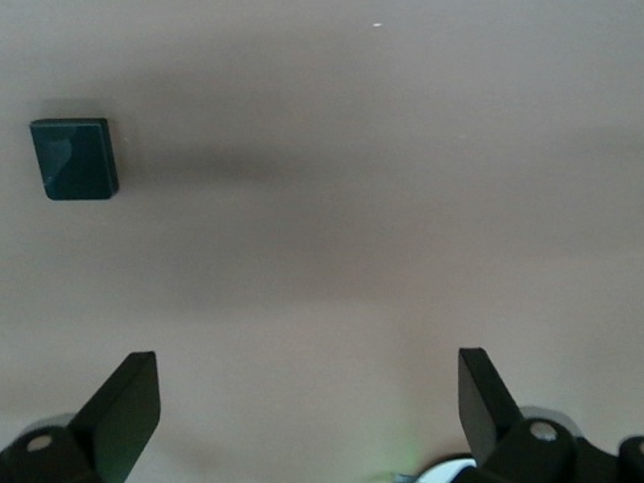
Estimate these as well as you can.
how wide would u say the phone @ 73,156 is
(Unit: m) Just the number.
0.08

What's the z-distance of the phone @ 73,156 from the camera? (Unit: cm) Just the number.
50

